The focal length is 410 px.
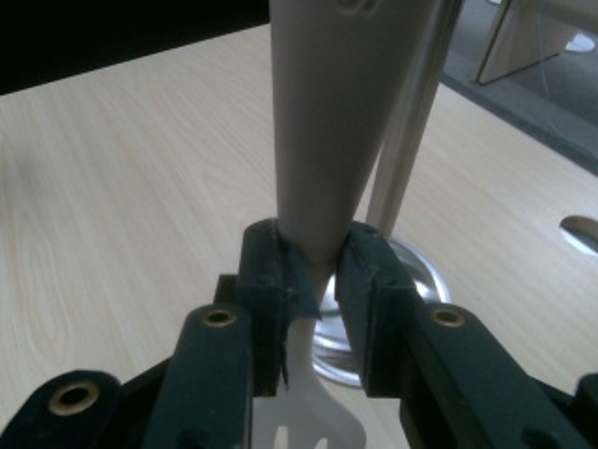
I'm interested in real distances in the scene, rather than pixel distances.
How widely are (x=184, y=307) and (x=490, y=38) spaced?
195.2 centimetres

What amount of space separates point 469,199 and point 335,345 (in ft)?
0.71

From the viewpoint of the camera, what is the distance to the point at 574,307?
34.7 cm

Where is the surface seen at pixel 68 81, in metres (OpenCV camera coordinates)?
(-0.321, -0.199, 0.539)

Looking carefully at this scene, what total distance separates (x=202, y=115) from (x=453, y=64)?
6.208ft

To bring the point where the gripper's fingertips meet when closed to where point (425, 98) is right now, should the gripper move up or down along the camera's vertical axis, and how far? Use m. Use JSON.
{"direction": "up", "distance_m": 0.075}

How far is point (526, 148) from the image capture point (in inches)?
19.17

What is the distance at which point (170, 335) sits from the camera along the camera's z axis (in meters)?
0.31

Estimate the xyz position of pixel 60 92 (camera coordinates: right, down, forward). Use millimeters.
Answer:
(-320, -177, 520)

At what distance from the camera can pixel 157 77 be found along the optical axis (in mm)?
555

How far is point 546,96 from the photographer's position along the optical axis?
6.252ft

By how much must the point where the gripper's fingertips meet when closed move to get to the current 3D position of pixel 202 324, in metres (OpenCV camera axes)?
(-0.017, 0.008, -0.045)

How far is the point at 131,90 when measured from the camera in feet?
1.74

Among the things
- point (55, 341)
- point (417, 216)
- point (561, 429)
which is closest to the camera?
point (561, 429)

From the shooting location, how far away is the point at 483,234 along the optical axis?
0.39 meters

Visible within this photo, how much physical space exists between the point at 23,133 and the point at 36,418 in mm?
524

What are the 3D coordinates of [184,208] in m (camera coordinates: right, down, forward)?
(-0.114, -0.016, 0.393)

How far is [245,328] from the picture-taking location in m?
0.07

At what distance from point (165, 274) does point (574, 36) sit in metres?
2.55

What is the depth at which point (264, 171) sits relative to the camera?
0.44m

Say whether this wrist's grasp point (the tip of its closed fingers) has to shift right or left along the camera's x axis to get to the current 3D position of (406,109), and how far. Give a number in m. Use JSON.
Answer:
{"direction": "right", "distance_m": 0.056}

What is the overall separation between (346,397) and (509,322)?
14.8 centimetres

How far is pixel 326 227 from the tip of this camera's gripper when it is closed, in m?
0.03

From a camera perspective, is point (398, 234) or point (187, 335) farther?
point (398, 234)

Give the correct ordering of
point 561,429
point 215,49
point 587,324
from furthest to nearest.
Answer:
point 215,49 → point 587,324 → point 561,429

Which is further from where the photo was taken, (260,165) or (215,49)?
(215,49)

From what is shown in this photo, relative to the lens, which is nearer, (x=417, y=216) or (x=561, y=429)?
(x=561, y=429)
